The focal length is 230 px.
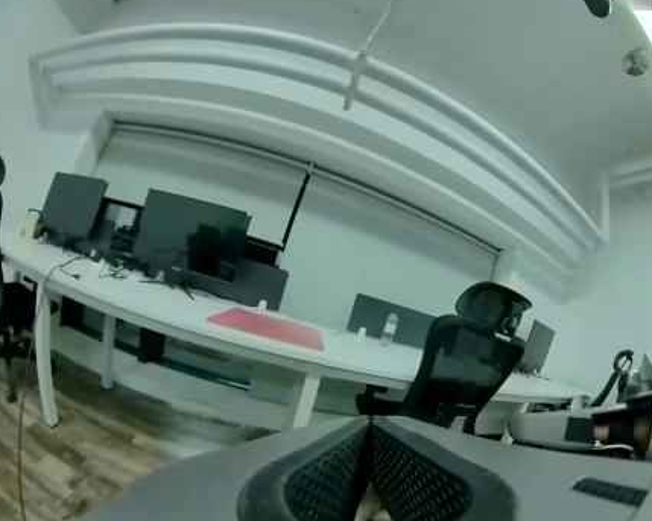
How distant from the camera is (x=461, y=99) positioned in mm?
1355

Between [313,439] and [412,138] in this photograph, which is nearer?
[313,439]

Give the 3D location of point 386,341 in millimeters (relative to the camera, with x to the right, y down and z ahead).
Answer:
(342, 459, 1220)

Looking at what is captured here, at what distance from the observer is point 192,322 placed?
704 millimetres

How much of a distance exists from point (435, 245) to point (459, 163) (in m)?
0.669

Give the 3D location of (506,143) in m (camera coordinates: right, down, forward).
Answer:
(0.995, -0.733, 1.041)

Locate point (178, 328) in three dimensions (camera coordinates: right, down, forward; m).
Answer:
(-0.498, 0.207, 0.699)

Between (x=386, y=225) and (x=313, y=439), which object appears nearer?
(x=313, y=439)

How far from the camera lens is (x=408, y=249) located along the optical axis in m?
1.721

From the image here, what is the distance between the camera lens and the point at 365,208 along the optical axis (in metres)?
1.719

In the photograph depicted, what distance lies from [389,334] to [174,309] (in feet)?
3.471

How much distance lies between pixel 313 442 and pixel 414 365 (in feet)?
3.354

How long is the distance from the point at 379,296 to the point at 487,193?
1.179m

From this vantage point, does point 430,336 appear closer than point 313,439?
No

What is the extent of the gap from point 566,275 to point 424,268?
1.831 metres

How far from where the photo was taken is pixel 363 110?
4.750 feet

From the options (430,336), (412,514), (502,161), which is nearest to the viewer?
(412,514)

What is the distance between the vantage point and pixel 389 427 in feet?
0.269

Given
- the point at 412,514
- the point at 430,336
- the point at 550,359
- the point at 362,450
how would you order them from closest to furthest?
1. the point at 412,514
2. the point at 362,450
3. the point at 430,336
4. the point at 550,359

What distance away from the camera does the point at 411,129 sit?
4.846ft

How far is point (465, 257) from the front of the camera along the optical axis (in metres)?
1.781

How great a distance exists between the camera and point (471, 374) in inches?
27.43

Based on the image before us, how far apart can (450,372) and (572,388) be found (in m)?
1.896
